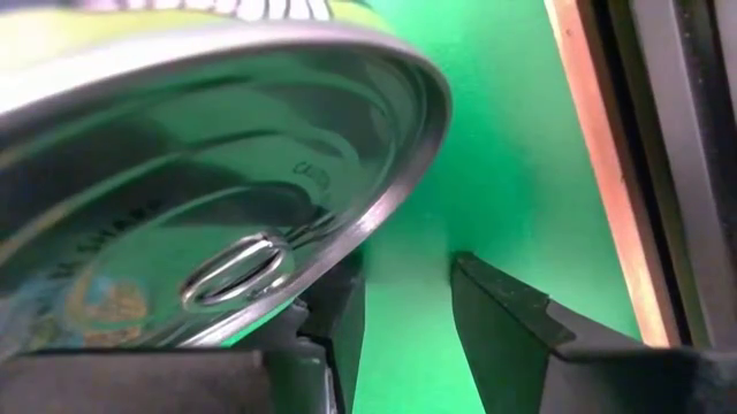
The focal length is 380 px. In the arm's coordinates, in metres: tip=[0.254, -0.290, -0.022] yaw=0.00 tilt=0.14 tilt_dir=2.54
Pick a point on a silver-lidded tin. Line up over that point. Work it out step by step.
Silver-lidded tin: at (200, 239)
Spot straight below the gripper: (404, 271)
Offset right in the picture ≈ -0.042 m
Offset up in the picture ≈ 0.020 m
Picture right, in the arm's axes = (cos(yaw), sin(yaw)) = (cos(0.00), sin(0.00)) = (1.000, 0.000)
Picture up, in the arm's axes = (-sin(yaw), cos(yaw)) = (0.000, 1.000)
Move = offset right · picture right + offset up · picture up = -0.042 · (1.000, 0.000) + 0.020 · (0.000, 1.000) = (-0.042, 0.020) m
New position = tip + move = (0.254, -0.290) + (-0.042, 0.020) = (0.212, -0.270) m
Distance to move = √((-0.042)² + 0.020²) = 0.047 m
Lined up to begin with (within 0.02 m)? 0.047 ≥ 0.02, so no
